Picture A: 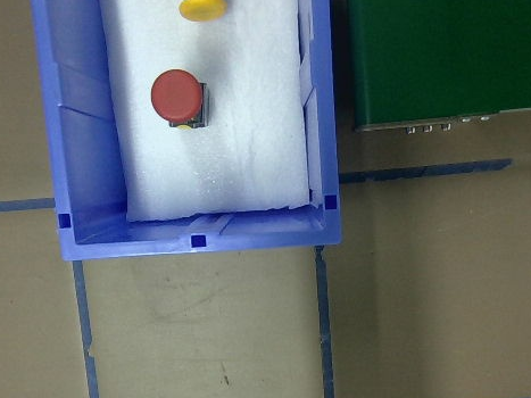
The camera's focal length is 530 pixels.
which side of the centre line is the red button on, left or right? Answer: Left.
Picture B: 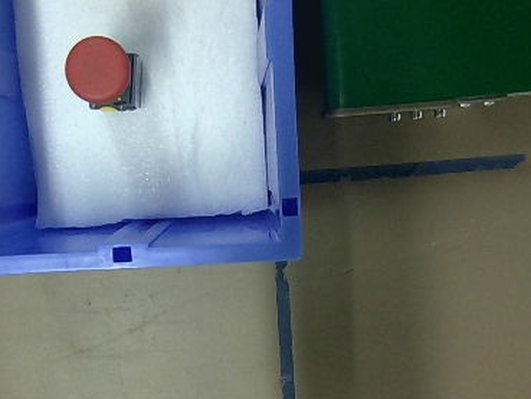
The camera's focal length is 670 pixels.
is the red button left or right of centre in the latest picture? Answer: Left.
